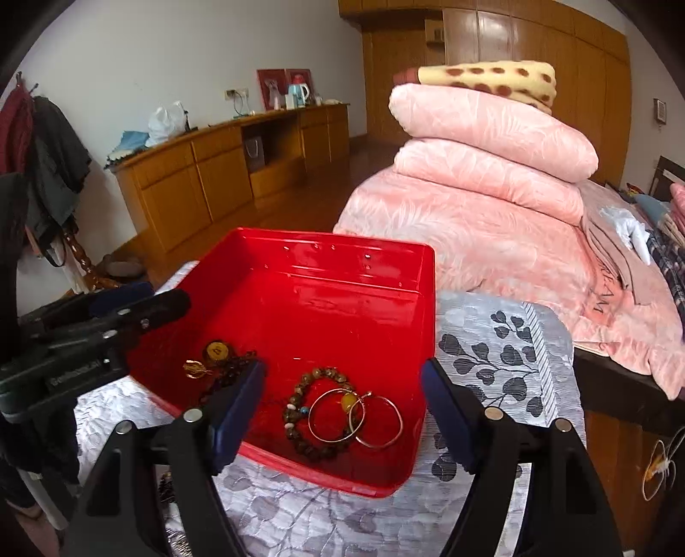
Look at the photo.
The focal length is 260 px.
> Of the point at (438,489) and the point at (349,250), which is a longer way from the camera?
point at (349,250)
> Of the point at (261,221) and the point at (391,333), which is a longer way from the camera?
point at (261,221)
> Of the point at (538,190) and the point at (331,243), which is a longer way from the camera?
point at (538,190)
> i need the depth for the point at (361,219)
Report lengths in mm. Just the number.
682
